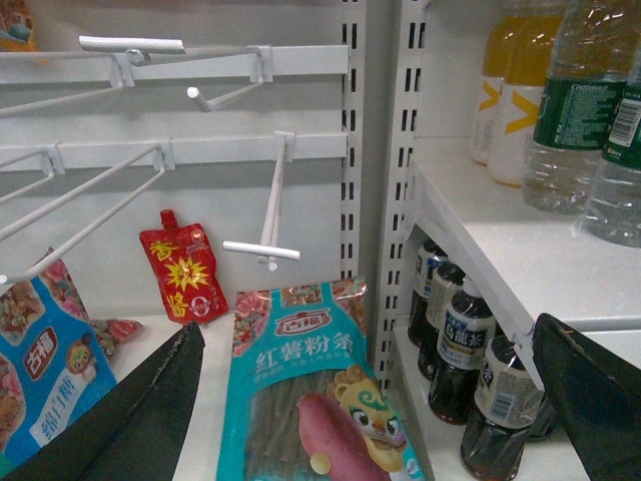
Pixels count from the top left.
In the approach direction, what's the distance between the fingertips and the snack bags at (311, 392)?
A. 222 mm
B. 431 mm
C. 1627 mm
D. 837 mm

A

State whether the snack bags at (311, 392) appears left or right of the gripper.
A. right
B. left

B

